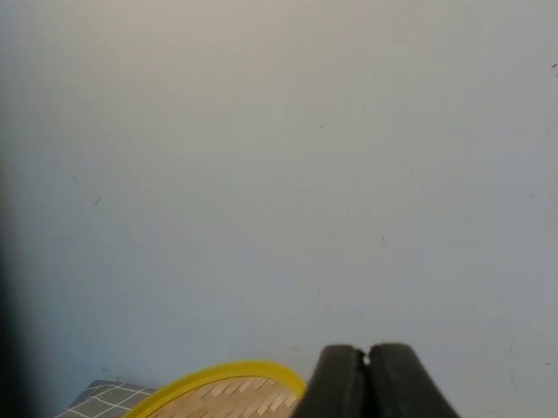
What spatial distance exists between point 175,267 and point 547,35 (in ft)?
1.96

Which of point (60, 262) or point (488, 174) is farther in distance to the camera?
point (60, 262)

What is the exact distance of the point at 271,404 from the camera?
2.917 feet

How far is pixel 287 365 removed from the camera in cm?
96.7

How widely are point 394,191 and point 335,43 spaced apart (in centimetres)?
16.4

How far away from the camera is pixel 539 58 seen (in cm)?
65.7

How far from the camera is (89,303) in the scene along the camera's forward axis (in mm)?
1214

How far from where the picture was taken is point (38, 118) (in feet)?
3.83

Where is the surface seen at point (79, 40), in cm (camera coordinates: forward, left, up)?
(105.5, 26.4, 22.4)

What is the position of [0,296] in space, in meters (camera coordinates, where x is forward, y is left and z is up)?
(1.385, 0.477, -0.150)

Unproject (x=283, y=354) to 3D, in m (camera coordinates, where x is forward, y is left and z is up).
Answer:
(0.966, -0.006, -0.181)

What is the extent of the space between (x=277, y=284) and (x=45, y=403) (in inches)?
25.54

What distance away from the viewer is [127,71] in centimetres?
101.0

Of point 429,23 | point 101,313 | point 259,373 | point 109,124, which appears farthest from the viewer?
point 101,313

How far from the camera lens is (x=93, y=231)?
115.5 cm

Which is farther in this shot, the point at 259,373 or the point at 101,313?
the point at 101,313

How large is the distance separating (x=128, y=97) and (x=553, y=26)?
0.57m

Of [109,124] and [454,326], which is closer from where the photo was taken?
[454,326]

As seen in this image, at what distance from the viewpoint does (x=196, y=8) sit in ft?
2.96

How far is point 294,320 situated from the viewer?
937mm

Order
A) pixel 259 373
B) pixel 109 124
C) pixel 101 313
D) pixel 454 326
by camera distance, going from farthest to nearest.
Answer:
pixel 101 313
pixel 109 124
pixel 259 373
pixel 454 326

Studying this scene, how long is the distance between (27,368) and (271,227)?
0.69m

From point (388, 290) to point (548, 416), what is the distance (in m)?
0.20
